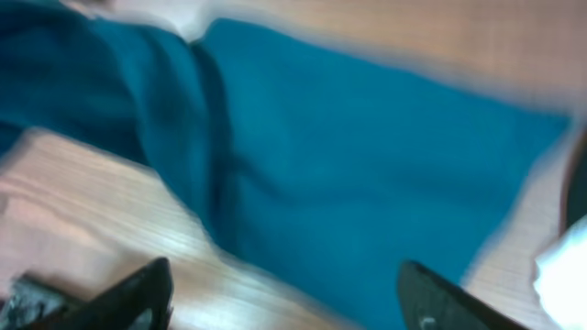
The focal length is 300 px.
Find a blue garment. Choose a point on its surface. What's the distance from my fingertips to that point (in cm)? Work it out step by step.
Where the fingertips would meet: at (290, 273), depth: about 9.5 cm
Blue garment: at (345, 166), depth: about 33.5 cm
Ahead = object depth - fingertip depth = 33.5 - 9.5 = 24.0 cm
Right of the fingertips: about 6.2 cm
Down from the fingertips: about -3.3 cm
Total distance = sqrt(ahead^2 + right^2 + down^2) = sqrt(24.0^2 + 6.2^2 + (-3.3)^2) = 25.0 cm
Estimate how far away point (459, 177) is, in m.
0.299
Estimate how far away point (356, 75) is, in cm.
33.2
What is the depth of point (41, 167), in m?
0.490
